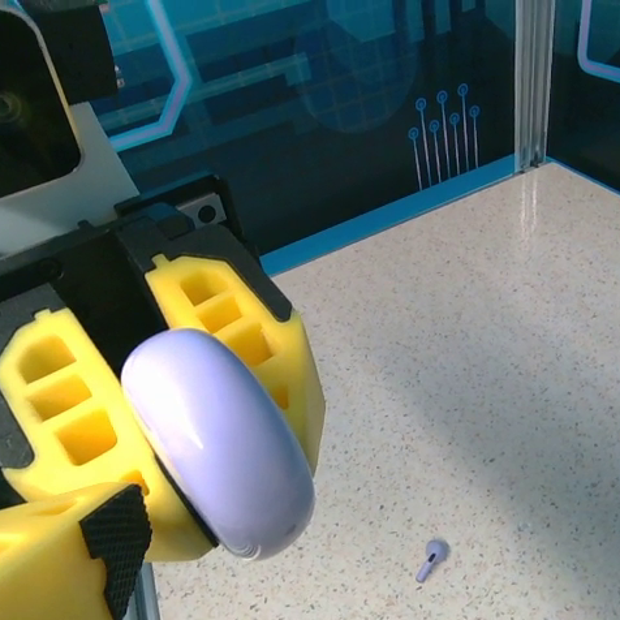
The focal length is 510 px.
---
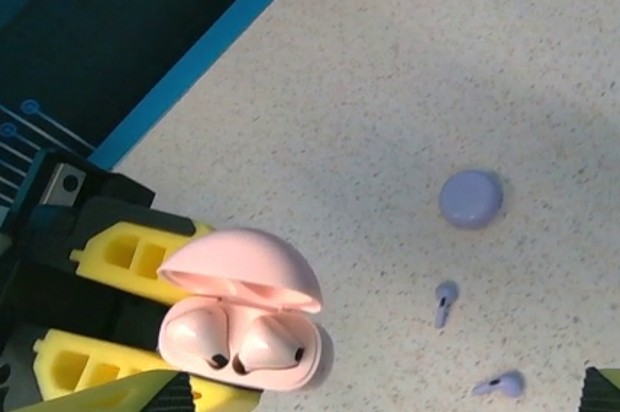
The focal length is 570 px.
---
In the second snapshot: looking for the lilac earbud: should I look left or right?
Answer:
right
